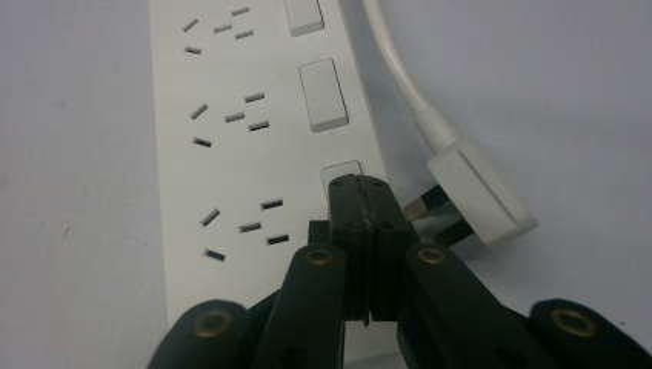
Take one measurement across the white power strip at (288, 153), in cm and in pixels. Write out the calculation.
Real size ~ 8.5 cm
Endpoints: (158, 161), (378, 148)
Apparent size = sqrt((378 - 158)**2 + (161 - 148)**2) = 220 px
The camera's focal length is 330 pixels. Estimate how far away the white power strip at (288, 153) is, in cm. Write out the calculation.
Depth = focal length * real size / apparent size = 330 * 8.5 / 220 = 12.8 cm
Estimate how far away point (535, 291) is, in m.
0.12
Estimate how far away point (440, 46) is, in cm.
15.4
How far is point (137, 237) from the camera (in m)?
0.15
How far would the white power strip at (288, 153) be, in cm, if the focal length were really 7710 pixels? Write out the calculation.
Depth = focal length * real size / apparent size = 7710 * 8.5 / 220 = 297.9 cm
